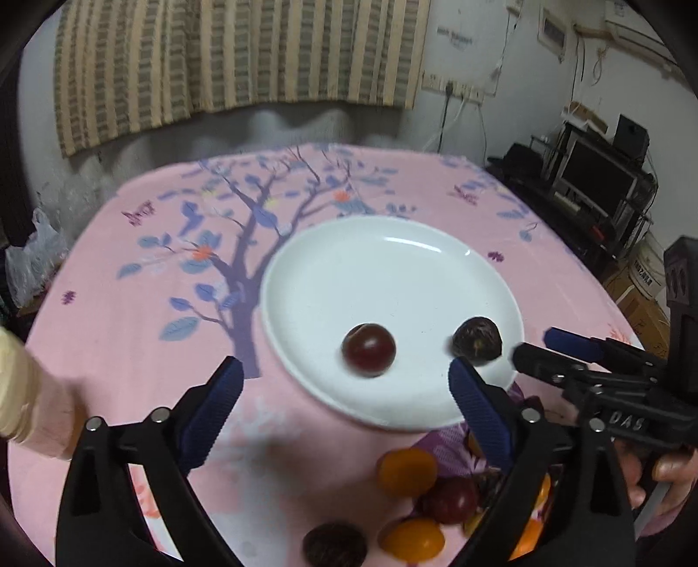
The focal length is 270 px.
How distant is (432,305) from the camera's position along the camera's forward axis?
27.2 cm

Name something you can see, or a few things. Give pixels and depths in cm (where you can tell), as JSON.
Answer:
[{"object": "white plastic bag", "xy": [31, 257]}, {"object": "dark brown wrinkled fruit", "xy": [476, 340], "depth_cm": 20.8}, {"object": "striped curtain", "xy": [235, 57]}, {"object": "dark red grape", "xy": [369, 356], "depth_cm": 18.4}, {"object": "white plate", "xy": [392, 279], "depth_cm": 29.2}]

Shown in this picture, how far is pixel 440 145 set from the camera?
1.047 meters

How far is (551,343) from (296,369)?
203 mm

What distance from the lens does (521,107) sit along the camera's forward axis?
93.7 centimetres

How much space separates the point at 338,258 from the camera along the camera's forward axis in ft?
0.988

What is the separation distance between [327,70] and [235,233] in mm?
804

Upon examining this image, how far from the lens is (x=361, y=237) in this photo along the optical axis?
322 mm

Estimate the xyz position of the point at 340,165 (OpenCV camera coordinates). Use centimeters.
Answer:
(-0.9, -24.2, 49.7)

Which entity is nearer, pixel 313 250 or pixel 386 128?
pixel 313 250

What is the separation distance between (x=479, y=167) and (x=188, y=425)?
58.13 inches

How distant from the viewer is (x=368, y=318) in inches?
9.97

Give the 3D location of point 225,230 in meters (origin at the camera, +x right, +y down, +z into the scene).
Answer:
(-0.160, -0.077, 0.330)

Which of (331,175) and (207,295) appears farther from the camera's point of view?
(331,175)

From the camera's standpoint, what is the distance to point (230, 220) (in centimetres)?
34.5

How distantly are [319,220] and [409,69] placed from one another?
79.1 centimetres

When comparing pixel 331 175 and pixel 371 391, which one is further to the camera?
pixel 331 175

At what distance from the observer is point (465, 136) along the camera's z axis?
1.036 metres
